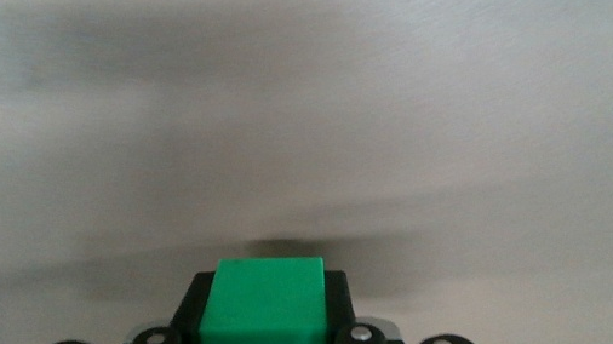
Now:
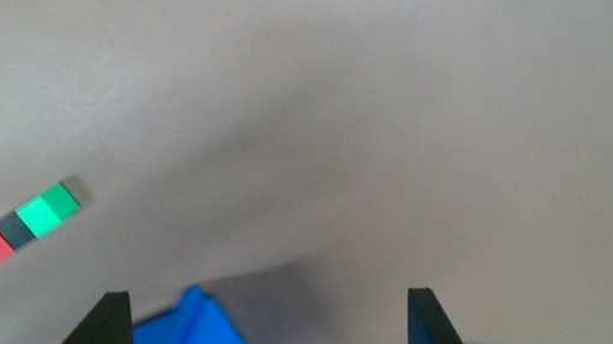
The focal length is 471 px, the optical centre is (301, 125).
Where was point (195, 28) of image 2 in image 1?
out of view
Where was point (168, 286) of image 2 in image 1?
out of view
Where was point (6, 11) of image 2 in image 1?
out of view
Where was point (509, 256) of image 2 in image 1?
out of view
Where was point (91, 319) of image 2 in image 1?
on the gripper
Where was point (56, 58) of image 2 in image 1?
out of view
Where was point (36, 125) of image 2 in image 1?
out of view
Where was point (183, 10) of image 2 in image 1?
out of view
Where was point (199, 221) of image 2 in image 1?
out of view
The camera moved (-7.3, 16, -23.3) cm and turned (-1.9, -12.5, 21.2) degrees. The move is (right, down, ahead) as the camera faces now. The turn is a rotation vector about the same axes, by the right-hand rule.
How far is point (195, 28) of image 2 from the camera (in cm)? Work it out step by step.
In image 1: out of view, so can't triangulate
Depth by eye ≈ 43.6 cm
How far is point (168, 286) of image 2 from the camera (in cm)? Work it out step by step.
In image 1: out of view, so can't triangulate
Depth by eye ≈ 52.8 cm
